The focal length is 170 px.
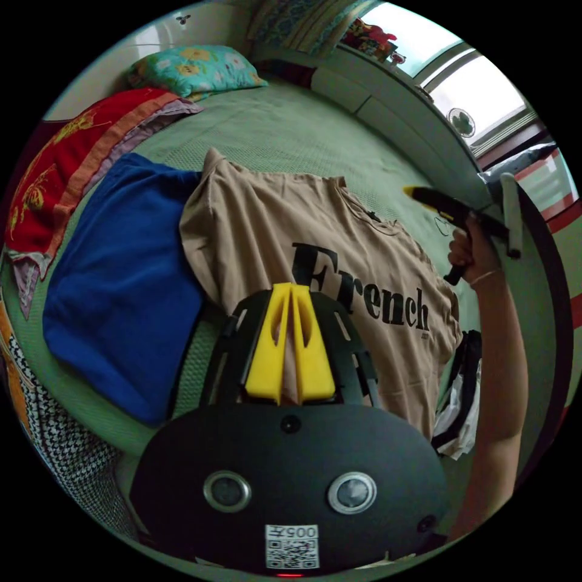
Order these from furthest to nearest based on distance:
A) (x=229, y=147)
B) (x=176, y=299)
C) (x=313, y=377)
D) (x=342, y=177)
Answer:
(x=342, y=177) → (x=229, y=147) → (x=176, y=299) → (x=313, y=377)

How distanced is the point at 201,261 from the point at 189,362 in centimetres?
13.8

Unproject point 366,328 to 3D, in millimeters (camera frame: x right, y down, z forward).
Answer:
(140, 65, 311)

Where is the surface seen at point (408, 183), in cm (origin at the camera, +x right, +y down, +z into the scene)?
(62.0, -60.9, 68.5)

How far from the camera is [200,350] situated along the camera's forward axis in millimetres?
206

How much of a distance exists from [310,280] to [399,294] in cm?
24.7

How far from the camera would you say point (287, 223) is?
284 millimetres

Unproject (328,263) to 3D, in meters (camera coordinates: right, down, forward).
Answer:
(0.060, -0.057, 0.298)

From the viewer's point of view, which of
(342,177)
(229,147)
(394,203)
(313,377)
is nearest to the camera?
(313,377)

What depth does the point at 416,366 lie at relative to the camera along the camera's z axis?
1.172ft

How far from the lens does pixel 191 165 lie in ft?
0.842

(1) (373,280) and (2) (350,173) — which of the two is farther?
(2) (350,173)

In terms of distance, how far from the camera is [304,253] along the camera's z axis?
287 mm

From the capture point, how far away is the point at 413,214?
1.860 feet

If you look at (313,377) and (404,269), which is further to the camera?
(404,269)

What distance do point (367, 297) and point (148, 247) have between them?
0.380 meters

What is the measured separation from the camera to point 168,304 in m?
0.172

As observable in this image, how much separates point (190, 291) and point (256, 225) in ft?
0.417

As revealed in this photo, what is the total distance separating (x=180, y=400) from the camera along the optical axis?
18.5 centimetres

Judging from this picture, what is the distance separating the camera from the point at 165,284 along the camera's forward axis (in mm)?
173

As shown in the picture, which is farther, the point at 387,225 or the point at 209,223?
the point at 387,225

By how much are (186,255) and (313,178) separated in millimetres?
340

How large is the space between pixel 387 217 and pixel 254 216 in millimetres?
429
